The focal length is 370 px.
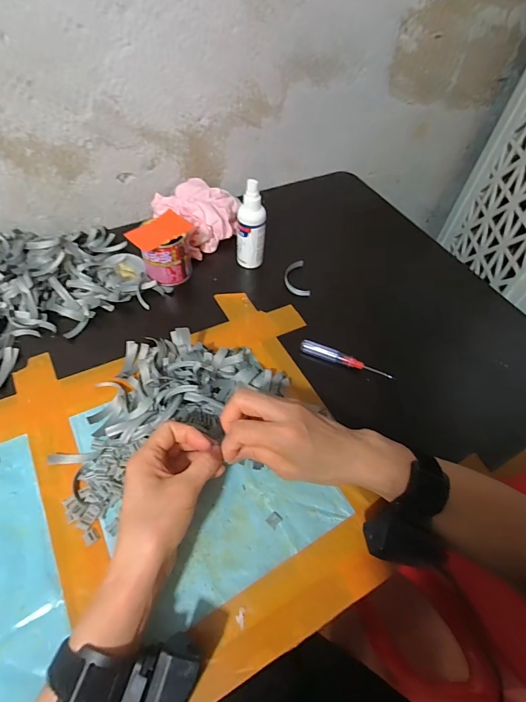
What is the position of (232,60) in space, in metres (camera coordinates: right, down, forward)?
(-0.043, -0.406, 0.516)

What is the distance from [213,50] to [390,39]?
312mm

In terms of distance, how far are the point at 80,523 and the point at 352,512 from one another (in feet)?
0.857

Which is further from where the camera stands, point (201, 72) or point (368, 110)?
point (368, 110)

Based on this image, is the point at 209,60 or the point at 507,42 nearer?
the point at 209,60

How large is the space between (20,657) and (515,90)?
1.102m

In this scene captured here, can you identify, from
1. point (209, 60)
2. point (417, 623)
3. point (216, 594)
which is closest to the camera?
point (216, 594)

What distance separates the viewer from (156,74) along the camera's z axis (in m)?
0.484

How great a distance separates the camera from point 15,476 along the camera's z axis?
1.203 ft

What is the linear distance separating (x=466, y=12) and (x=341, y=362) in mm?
673

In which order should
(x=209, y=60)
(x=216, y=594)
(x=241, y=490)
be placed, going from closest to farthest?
(x=216, y=594) → (x=241, y=490) → (x=209, y=60)

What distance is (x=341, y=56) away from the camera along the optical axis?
58.8 centimetres

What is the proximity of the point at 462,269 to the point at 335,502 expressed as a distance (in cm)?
47.0

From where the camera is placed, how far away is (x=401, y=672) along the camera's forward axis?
76.0 cm

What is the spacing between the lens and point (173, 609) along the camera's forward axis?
311 millimetres

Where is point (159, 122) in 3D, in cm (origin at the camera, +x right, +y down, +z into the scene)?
(-14.8, -32.6, 52.7)

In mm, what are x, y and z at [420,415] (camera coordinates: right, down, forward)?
(369, 151, 868)

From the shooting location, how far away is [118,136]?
20.27 inches

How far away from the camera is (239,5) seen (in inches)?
18.70

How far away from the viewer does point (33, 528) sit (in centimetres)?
34.0

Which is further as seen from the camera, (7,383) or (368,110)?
(368,110)

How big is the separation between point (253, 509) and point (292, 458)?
92mm

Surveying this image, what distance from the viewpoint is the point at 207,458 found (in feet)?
1.041
